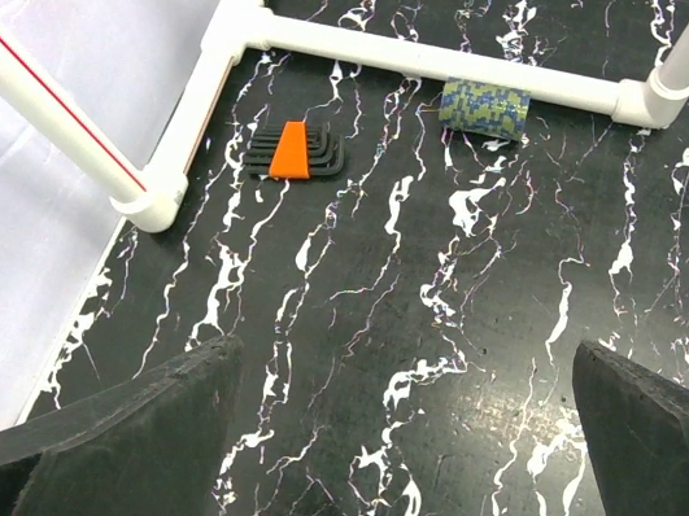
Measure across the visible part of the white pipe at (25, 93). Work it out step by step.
Physical size ≈ 2.2 cm
Endpoints: (13, 106), (44, 73)
Size in the image = √((44 - 13)² + (106 - 73)²) = 45 px
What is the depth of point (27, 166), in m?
0.384
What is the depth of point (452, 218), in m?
0.438
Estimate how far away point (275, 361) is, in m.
0.404
